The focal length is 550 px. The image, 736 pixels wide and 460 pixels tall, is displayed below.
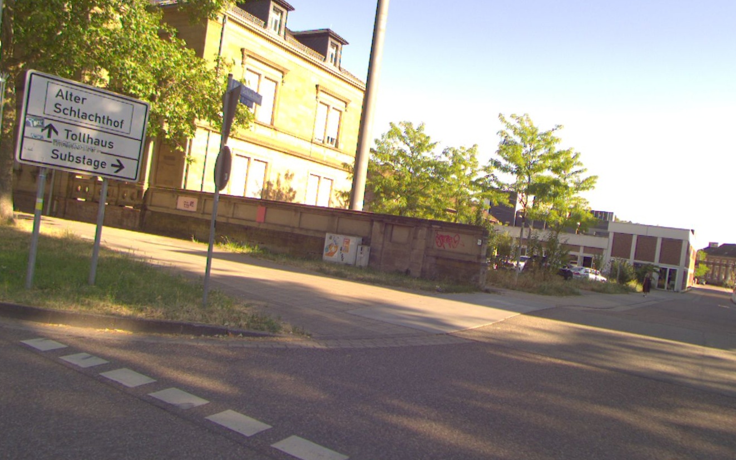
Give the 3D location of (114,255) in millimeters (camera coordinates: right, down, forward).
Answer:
(-5645, 563, 12686)

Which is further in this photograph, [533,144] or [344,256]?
[533,144]

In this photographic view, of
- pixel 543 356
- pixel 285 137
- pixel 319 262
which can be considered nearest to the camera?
pixel 543 356

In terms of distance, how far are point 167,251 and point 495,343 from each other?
10.6 m

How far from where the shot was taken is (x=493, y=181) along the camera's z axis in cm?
2228

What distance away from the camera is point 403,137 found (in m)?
24.3

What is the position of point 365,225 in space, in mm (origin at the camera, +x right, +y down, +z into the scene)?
(-42, -119, 16588)

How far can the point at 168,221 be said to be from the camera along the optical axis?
70.1 ft

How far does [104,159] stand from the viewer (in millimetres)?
8356

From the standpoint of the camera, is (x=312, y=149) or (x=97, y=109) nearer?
(x=97, y=109)

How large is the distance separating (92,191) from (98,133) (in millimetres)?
17450

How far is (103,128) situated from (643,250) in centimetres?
6204

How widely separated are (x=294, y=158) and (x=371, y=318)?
2082 centimetres

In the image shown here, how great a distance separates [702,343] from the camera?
952 cm

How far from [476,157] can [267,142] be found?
11.1 m

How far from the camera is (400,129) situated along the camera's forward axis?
81.8 ft

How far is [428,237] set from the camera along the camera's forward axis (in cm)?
1534

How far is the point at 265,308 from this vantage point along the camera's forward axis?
28.5 ft

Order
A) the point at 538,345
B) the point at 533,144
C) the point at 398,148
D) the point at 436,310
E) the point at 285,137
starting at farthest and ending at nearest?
the point at 285,137 → the point at 398,148 → the point at 533,144 → the point at 436,310 → the point at 538,345

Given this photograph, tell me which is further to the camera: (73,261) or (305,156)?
(305,156)

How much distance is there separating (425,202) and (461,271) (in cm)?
1185

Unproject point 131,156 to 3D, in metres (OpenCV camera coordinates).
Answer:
(-3.58, -1.08, 8.62)

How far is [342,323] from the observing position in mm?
8253
